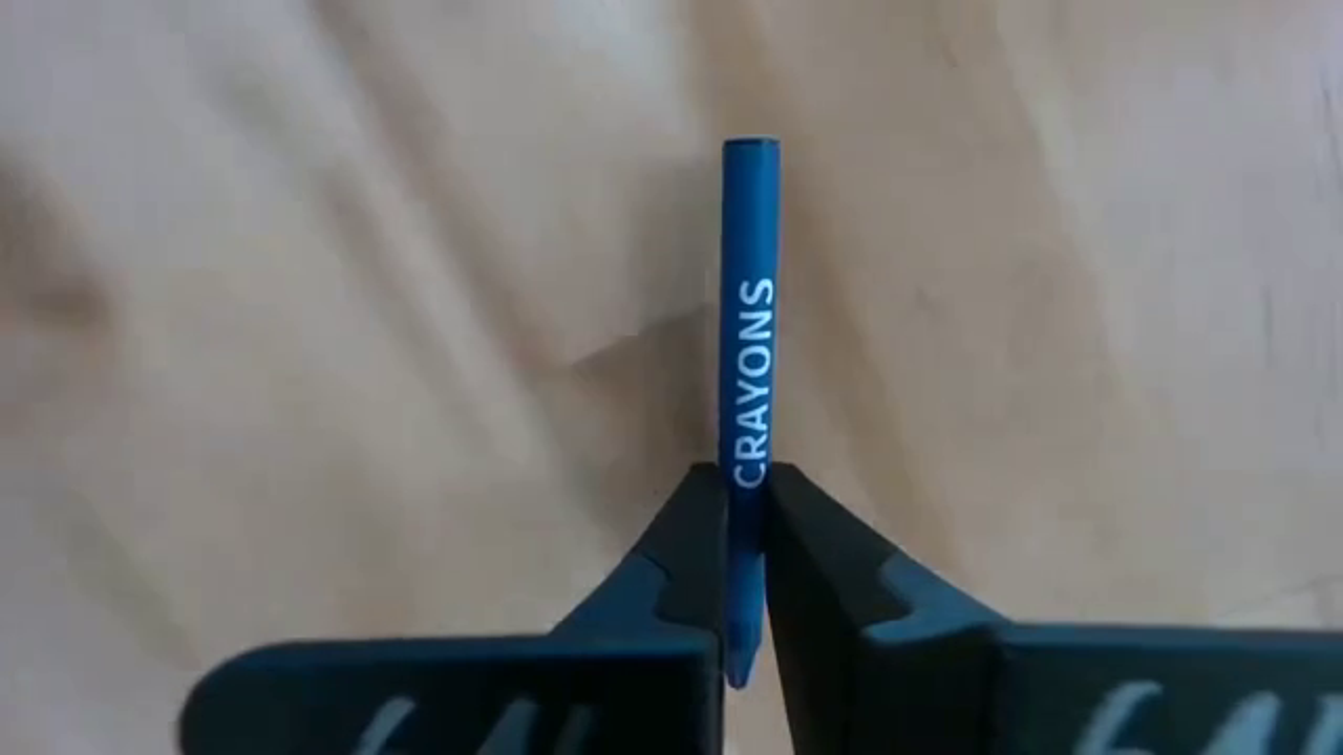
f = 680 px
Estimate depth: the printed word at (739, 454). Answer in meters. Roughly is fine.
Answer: 0.10
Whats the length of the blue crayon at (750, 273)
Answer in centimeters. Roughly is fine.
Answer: 8
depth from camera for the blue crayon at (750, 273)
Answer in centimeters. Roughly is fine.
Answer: 9
